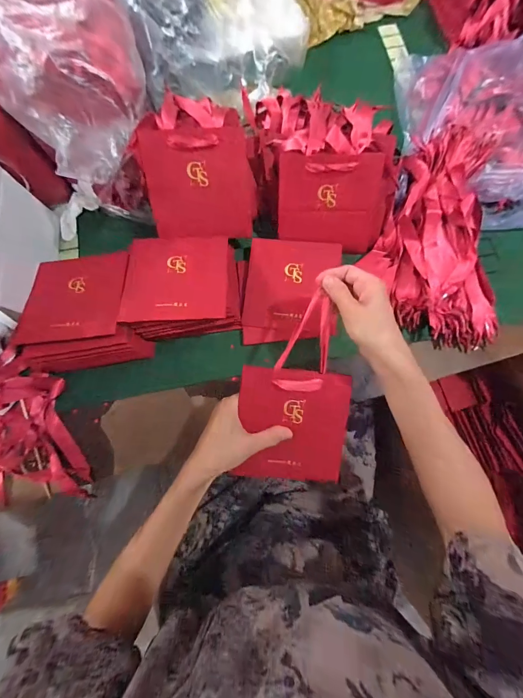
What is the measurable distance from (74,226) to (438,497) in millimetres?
656

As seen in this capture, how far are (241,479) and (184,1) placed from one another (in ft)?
2.659

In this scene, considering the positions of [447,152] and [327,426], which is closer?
[327,426]

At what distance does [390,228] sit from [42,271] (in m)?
0.527

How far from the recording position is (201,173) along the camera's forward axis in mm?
399

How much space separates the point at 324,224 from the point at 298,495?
46.0 centimetres

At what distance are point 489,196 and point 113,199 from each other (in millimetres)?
579

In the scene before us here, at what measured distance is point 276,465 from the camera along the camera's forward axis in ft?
1.233

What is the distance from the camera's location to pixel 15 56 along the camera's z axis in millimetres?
322

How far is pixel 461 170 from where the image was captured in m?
0.421

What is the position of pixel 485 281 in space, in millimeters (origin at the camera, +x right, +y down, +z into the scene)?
(327, -99, 424)

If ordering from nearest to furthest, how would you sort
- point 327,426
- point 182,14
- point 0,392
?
point 327,426 → point 0,392 → point 182,14

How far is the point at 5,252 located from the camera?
38.7cm

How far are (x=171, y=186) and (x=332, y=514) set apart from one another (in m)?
0.570

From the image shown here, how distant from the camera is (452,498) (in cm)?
33.1

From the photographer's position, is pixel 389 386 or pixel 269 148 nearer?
pixel 389 386

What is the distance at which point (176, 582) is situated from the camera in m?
0.430

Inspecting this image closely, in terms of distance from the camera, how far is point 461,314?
1.341 feet

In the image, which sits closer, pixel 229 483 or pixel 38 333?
pixel 38 333

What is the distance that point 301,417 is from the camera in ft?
1.218

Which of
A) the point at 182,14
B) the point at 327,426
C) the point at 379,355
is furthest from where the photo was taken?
the point at 182,14

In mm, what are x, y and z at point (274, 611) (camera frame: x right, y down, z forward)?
(13, 266, 309)

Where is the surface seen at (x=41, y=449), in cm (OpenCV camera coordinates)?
(-31.1, 14.1, 42.4)
